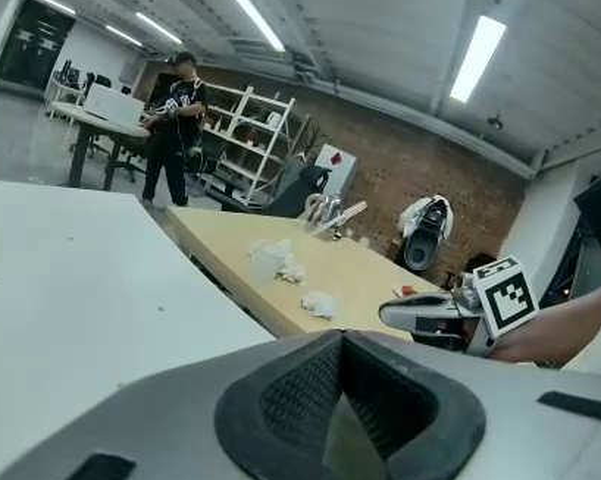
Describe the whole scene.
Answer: A tilted wide-angle view shows a workshop-like room with a gripper in the foreground and tables holding a pale cup and crumpled white pieces. On the right, an arm reaches in beside another gripper with a patterned cube on it. A person in dark clothes stands at a table in the background, near white shelving and a brick wall.
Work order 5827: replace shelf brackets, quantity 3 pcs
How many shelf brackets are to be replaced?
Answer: 3 pcs
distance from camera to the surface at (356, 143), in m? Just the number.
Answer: 3.39
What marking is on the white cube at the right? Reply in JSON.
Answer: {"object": "white cube", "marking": "black-and-white square fiducial pattern"}
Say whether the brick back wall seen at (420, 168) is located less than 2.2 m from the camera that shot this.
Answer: Nope.
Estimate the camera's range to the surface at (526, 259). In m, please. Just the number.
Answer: 1.82
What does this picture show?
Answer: A gripper's view of a tabletop with a cup and crumpled white pieces, with a person standing in the room behind.
